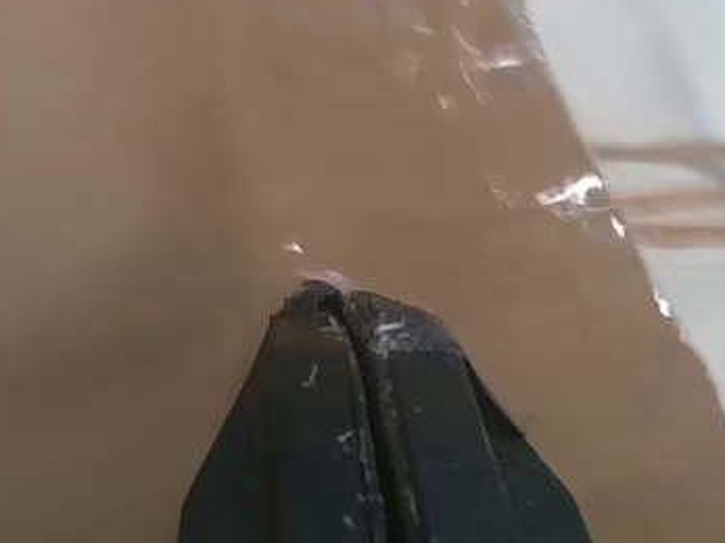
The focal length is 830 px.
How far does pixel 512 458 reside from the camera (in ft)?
0.23

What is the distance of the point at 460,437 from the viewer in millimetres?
69

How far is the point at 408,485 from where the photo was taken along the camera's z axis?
64mm

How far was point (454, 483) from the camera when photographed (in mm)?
65

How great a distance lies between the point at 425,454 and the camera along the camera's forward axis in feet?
0.22

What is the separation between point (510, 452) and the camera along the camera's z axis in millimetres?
70

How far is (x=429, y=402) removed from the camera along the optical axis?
0.235 feet

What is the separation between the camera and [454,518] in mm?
62
